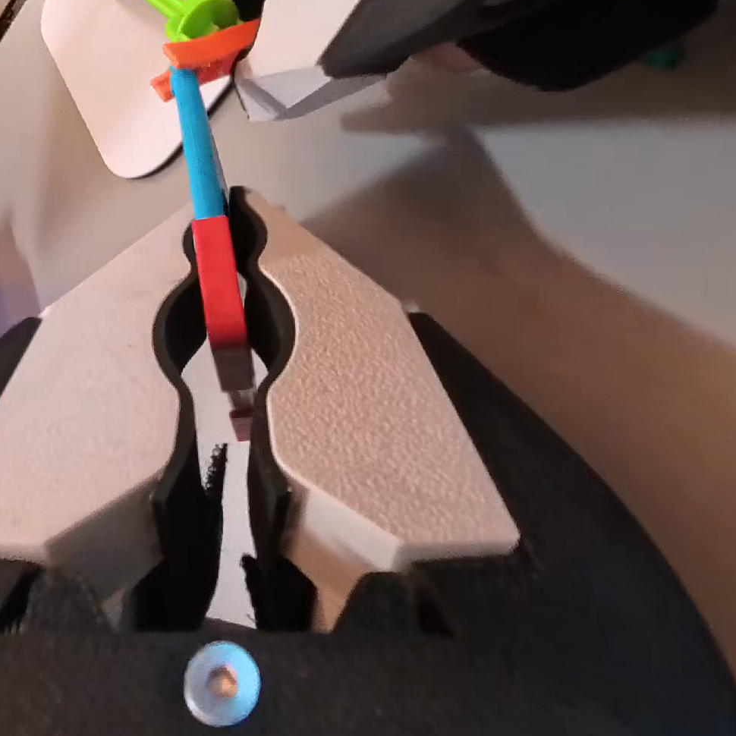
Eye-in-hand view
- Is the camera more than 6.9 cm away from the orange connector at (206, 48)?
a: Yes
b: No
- a: Yes
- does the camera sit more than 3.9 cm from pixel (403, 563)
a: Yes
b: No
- a: Yes
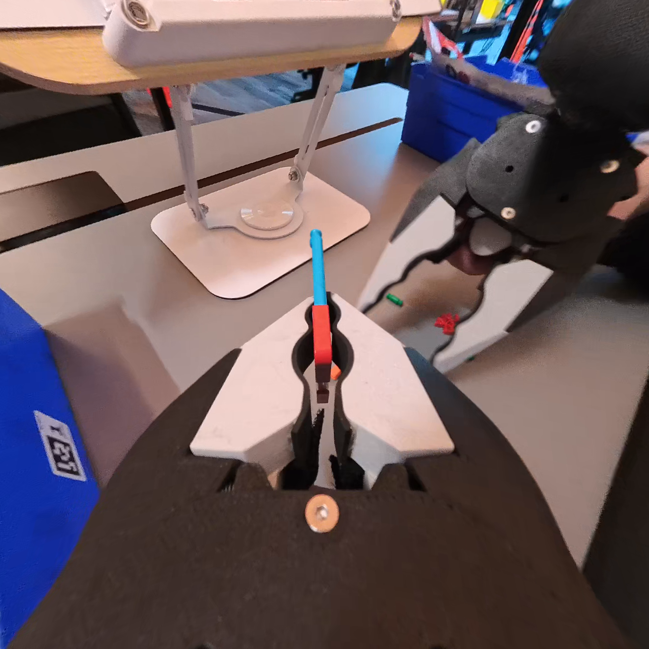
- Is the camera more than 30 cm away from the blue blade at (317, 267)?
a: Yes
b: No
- b: No
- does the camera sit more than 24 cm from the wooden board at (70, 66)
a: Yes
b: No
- b: No
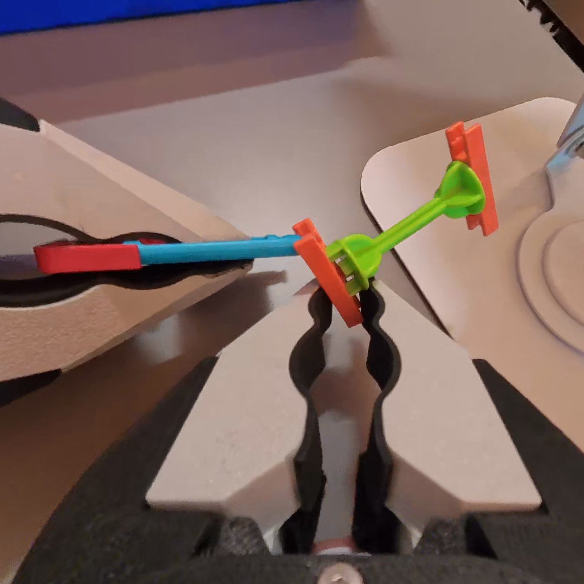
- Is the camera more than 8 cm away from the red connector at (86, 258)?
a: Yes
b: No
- a: Yes
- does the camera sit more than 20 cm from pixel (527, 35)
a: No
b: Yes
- b: Yes
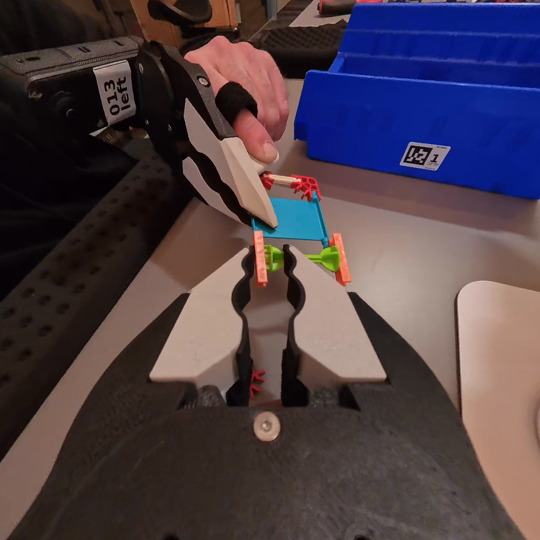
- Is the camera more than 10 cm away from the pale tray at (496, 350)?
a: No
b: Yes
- b: Yes
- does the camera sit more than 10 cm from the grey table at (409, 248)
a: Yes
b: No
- a: Yes
